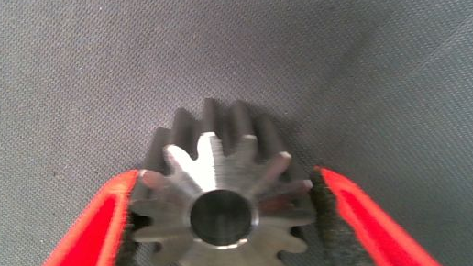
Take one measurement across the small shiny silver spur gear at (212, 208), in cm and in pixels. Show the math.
Real span: about 4.1 cm
Opposite edges: (155, 263), (281, 143)
Apparent span = sqrt((281 - 155)^2 + (263 - 143)^2) = 174 px
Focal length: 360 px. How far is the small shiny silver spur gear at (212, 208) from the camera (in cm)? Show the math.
Distance from the camera = focal length * real span / apparent span = 360 * 4.1 / 174 = 8.5 cm
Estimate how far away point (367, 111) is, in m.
0.097
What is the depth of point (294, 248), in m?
0.082
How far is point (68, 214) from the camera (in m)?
0.107
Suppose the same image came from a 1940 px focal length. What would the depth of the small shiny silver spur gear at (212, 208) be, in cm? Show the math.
Distance from the camera = focal length * real span / apparent span = 1940 * 4.1 / 174 = 45.7 cm
